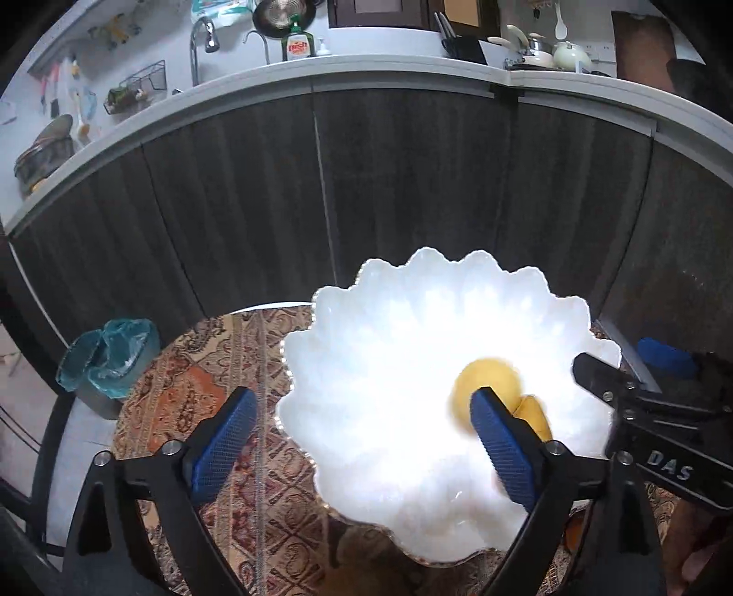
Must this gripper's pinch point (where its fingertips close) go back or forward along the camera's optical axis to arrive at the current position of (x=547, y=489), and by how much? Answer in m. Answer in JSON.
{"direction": "back", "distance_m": 0.082}

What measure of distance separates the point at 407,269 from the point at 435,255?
35 millimetres

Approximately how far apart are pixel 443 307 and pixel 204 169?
21.94 inches

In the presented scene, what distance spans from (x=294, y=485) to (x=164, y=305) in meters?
0.751

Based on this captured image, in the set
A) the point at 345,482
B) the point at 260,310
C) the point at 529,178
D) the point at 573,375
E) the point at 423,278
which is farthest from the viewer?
the point at 529,178

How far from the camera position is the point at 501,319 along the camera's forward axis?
0.273 meters

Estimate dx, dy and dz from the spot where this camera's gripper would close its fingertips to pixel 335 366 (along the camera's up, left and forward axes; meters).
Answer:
(-0.013, 0.024, 0.106)

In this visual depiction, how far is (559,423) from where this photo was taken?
0.610 feet

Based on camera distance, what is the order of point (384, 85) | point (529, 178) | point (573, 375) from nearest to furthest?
point (573, 375), point (384, 85), point (529, 178)

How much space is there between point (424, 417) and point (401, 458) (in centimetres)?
4.2

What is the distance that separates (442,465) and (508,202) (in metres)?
0.630

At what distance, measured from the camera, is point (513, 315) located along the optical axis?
0.267m

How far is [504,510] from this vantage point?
0.476 feet

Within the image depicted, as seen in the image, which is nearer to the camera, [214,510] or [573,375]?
[573,375]

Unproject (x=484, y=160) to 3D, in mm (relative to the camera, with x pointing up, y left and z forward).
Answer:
(356, -287, 553)

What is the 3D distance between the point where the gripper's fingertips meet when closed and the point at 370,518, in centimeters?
7.9

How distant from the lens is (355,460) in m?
0.179

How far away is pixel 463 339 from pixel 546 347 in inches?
3.47

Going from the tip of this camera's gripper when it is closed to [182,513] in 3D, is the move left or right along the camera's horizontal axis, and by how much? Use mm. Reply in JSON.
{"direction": "left", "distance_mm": 41}

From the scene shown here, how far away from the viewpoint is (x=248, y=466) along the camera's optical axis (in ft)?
0.633

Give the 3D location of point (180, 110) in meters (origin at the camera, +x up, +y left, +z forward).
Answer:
(0.406, 0.370, 0.367)

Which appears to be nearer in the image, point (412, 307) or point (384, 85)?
point (412, 307)

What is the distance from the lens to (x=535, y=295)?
0.254 m

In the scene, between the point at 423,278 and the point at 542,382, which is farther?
the point at 423,278

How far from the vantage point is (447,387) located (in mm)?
240

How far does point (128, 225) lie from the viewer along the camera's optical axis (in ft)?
1.673

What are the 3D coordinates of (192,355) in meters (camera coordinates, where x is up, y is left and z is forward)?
(-0.051, 0.199, 0.283)
